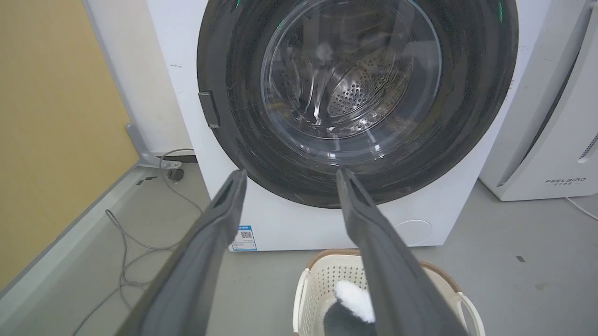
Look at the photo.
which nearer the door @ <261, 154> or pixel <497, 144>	the door @ <261, 154>
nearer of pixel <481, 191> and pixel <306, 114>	pixel <306, 114>
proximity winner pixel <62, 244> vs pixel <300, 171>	pixel <300, 171>
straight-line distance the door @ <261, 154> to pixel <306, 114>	12.4 cm
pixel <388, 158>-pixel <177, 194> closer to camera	pixel <388, 158>
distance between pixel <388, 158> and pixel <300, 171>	17.5 cm
